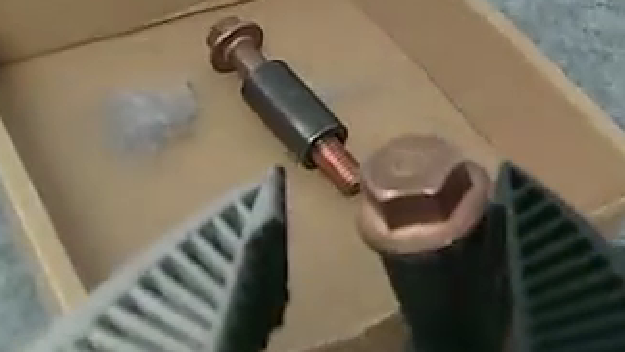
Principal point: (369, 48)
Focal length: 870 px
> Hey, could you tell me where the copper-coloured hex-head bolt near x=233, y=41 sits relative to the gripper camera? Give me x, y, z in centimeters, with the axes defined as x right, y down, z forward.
(-4.3, -0.5, 26.7)
